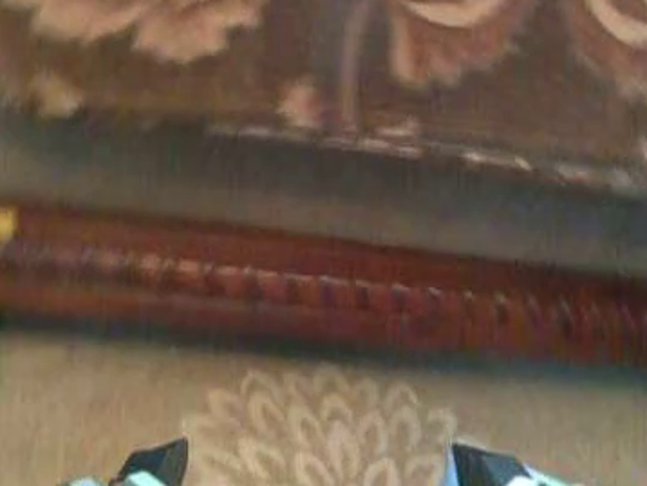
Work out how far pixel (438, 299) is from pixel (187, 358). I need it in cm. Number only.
29.2
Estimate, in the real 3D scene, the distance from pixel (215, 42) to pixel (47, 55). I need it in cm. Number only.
12.6
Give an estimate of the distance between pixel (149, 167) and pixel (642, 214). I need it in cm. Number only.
52.8
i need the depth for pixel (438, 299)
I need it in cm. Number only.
63.9
